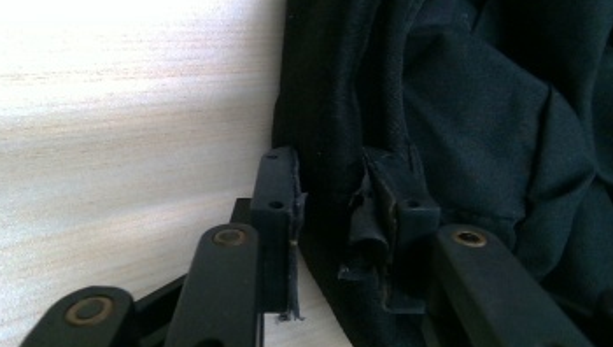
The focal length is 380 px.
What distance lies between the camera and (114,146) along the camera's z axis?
11.0 centimetres

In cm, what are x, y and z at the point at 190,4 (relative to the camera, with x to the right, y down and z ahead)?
(-3.7, -5.4, 11.9)

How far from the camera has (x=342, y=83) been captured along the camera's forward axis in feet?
0.31

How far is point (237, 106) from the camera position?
12.8cm

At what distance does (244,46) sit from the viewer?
128 mm

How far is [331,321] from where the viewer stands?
0.491ft

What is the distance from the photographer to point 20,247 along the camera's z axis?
0.326 ft

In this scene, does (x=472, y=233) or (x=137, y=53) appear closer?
(x=472, y=233)

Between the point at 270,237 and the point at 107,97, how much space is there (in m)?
0.07

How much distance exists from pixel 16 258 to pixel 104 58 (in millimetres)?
60

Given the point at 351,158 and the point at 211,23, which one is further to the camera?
the point at 211,23

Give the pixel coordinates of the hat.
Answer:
[486,100]

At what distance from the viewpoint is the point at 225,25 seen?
12.5 centimetres

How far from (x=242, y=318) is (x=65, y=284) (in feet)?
0.26

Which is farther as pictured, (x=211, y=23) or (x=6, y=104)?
(x=211, y=23)

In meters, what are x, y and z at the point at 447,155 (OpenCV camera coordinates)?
(0.055, -0.007, 0.150)

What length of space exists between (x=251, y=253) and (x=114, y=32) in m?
0.08

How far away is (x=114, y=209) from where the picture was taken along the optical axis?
0.11m
